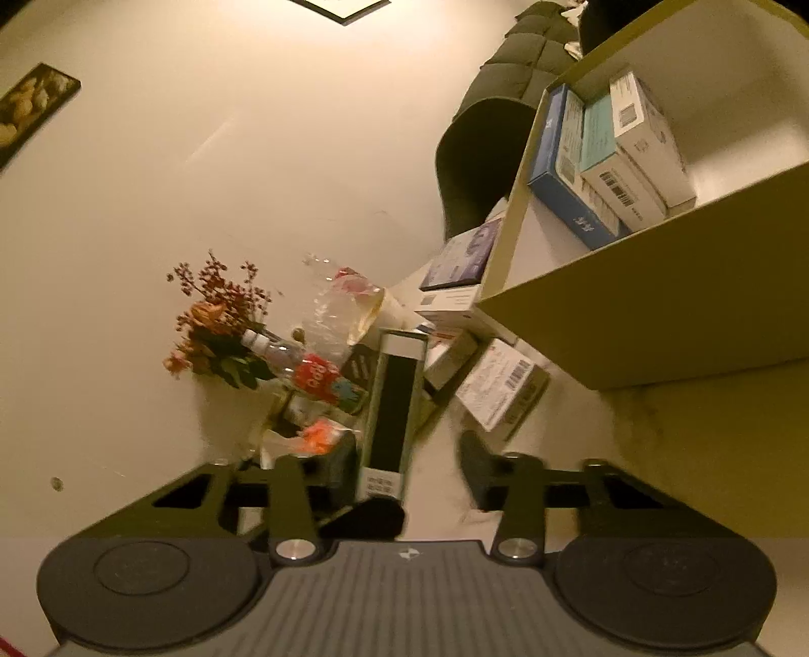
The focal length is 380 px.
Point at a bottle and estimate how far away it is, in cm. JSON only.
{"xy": [290, 361], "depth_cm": 58.7}
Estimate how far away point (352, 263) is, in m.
0.951
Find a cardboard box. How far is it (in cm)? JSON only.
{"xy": [608, 167], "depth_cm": 23.3}
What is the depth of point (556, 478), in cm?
8.1
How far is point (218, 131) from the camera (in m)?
0.827
